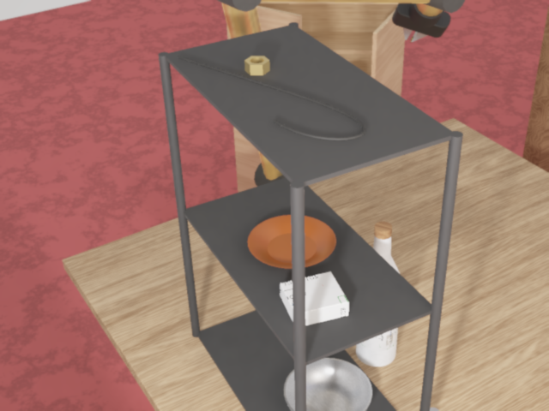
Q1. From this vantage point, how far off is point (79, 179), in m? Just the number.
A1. 3.72

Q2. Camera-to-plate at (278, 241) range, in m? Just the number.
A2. 1.33

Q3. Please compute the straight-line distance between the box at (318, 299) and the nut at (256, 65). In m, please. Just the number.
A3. 0.35

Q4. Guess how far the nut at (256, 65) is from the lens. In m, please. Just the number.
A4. 1.17

